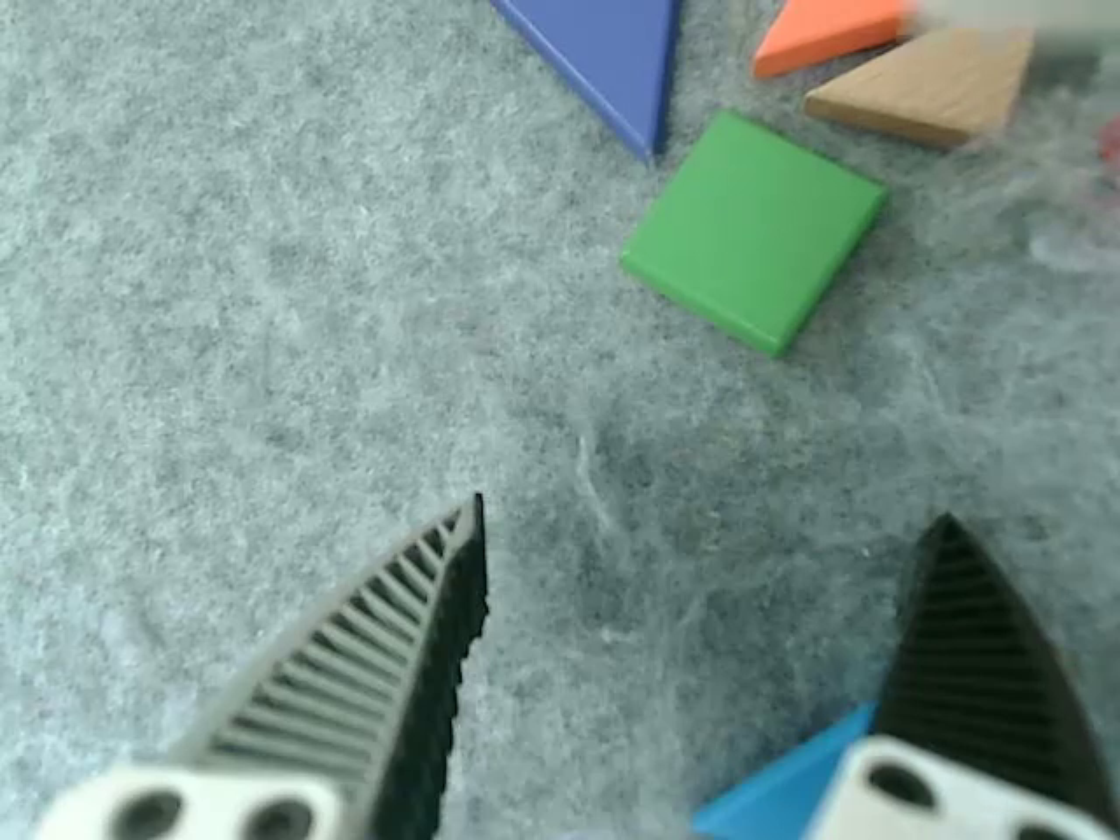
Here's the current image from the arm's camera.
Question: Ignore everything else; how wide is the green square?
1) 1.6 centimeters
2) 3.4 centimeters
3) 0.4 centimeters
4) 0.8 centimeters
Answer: 2) 3.4 centimeters

